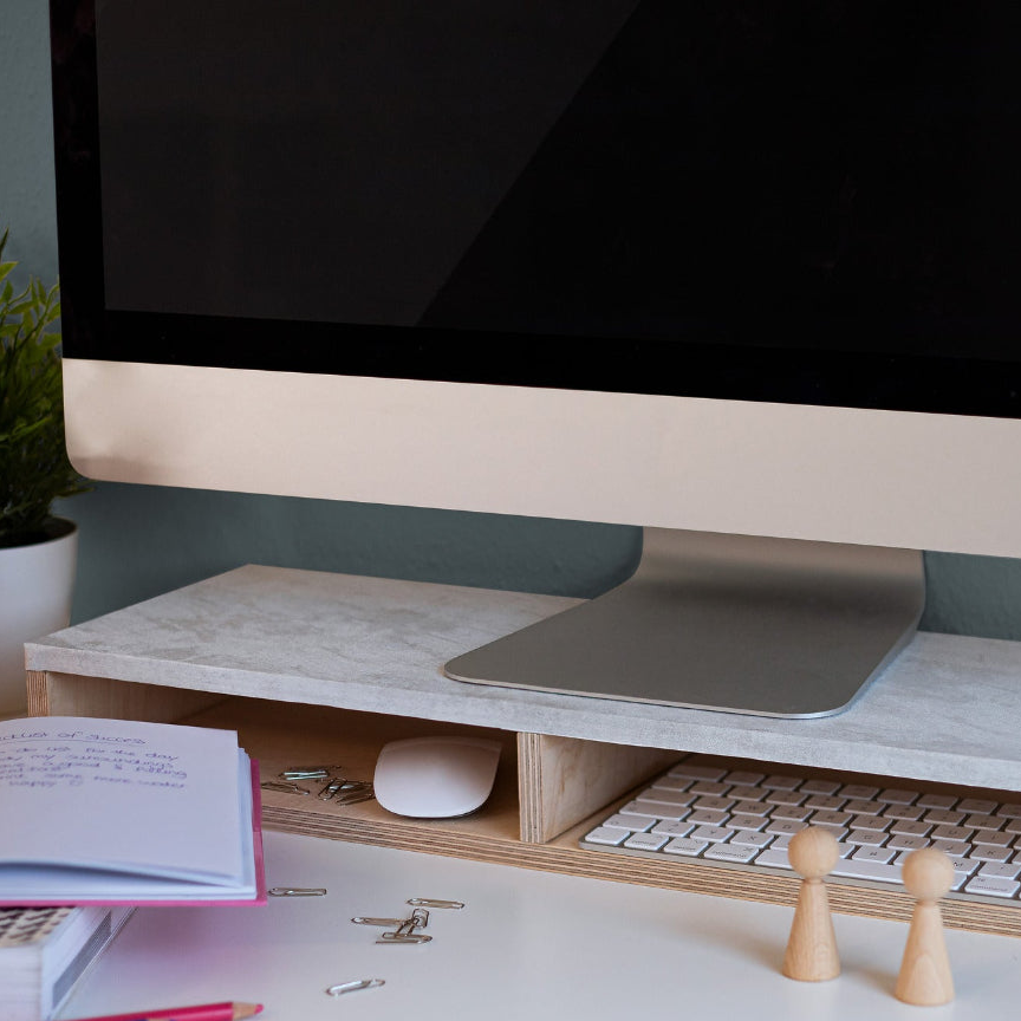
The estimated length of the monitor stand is 0.22 m.
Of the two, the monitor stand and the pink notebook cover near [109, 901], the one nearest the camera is the pink notebook cover.
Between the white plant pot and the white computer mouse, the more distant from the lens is the white plant pot.
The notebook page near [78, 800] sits 0.95 m from the camera.
